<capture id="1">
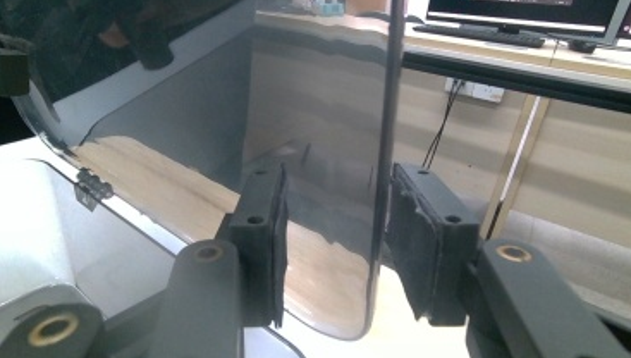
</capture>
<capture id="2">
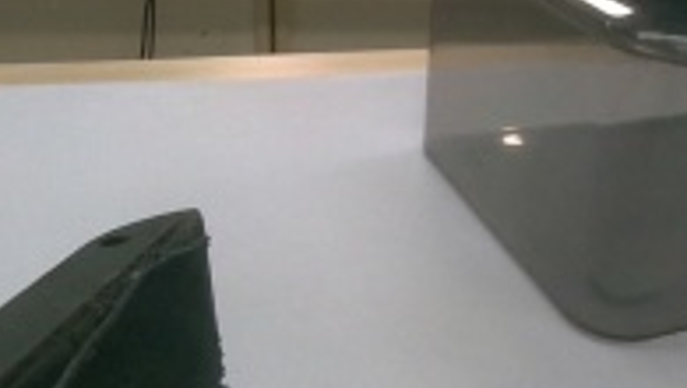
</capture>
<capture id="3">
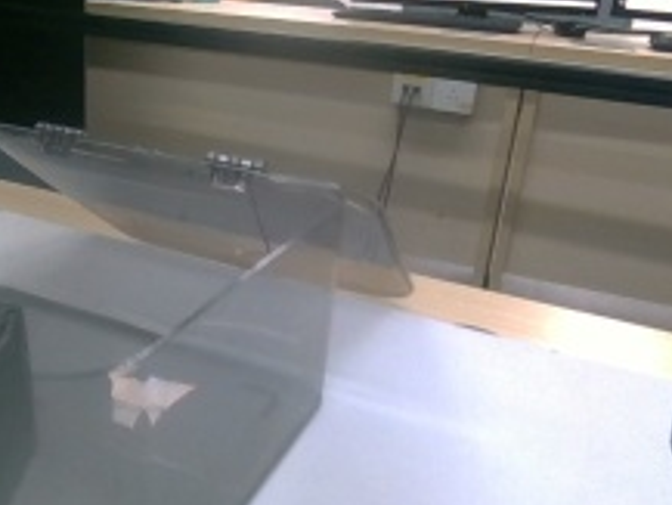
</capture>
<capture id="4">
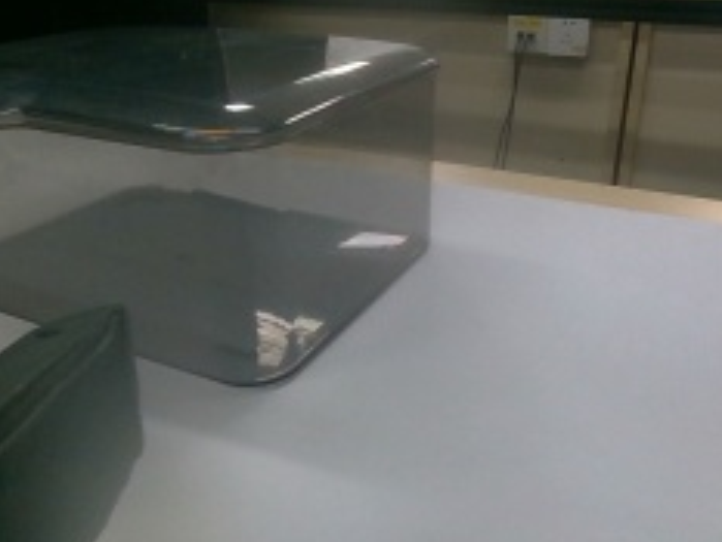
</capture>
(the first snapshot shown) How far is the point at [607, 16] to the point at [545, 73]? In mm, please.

approximately 673 mm

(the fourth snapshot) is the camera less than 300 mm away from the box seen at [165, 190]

yes

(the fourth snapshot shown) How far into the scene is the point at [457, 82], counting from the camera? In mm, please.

approximately 1550 mm

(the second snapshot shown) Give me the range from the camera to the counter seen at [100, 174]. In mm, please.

approximately 331 mm

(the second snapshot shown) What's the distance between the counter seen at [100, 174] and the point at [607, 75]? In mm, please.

approximately 212 mm

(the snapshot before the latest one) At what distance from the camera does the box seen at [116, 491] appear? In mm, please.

approximately 162 mm

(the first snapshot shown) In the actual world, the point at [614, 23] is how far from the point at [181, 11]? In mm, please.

approximately 1514 mm

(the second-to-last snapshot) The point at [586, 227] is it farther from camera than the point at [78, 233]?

yes

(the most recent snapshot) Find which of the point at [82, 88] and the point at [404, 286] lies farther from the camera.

the point at [404, 286]

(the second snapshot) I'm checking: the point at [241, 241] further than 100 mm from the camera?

yes

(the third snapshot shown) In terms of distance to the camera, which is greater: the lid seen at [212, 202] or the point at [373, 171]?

the point at [373, 171]

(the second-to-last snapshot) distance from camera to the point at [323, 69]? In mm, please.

approximately 1494 mm

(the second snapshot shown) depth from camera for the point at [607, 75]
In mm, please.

approximately 207 mm

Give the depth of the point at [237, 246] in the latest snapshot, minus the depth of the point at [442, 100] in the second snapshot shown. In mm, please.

-93 mm

